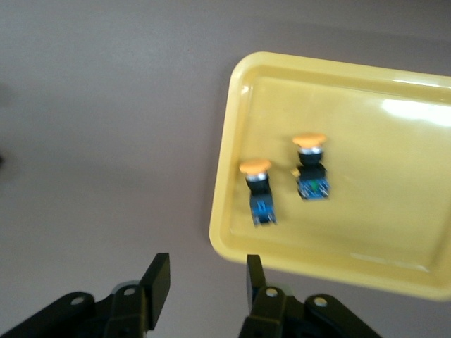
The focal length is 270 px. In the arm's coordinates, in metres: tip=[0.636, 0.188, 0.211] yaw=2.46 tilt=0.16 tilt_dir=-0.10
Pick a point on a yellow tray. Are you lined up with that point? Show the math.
Yellow tray: at (379, 235)
Spot straight below the gripper: (238, 182)
Offset right in the picture ≈ 0.191 m
Offset up in the picture ≈ -0.072 m
Picture right, in the arm's axes = (cos(yaw), sin(yaw)) = (cos(2.46), sin(2.46)) = (-0.777, 0.630)
Picture up, in the arm's axes = (-sin(yaw), cos(yaw)) = (-0.630, -0.777)
Move = offset right × picture right + offset up × picture up = 0.191 × (-0.777, 0.630) + (-0.072) × (-0.630, -0.777) = (-0.103, 0.176) m
New position = tip + move = (0.636, 0.188) + (-0.103, 0.176) = (0.533, 0.364) m
Length of the move = √((-0.103)² + 0.176²) = 0.204 m
Lined up (within 0.02 m)? 0.204 ≥ 0.02, so no
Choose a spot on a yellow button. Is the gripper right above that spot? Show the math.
Yellow button: at (254, 167)
Spot straight below the gripper: (238, 182)
Offset right in the picture ≈ 0.023 m
Offset up in the picture ≈ 0.026 m
Picture right, in the arm's axes = (cos(yaw), sin(yaw)) = (cos(2.46), sin(2.46)) = (-0.777, 0.630)
Picture up, in the arm's axes = (-sin(yaw), cos(yaw)) = (-0.630, -0.777)
Move = offset right × picture right + offset up × picture up = 0.023 × (-0.777, 0.630) + 0.026 × (-0.630, -0.777) = (-0.034, -0.006) m
New position = tip + move = (0.636, 0.188) + (-0.034, -0.006) = (0.602, 0.182) m
Length of the move = √((-0.034)² + (-0.006)²) = 0.035 m
Lined up (within 0.02 m)? 0.035 ≥ 0.02, so no
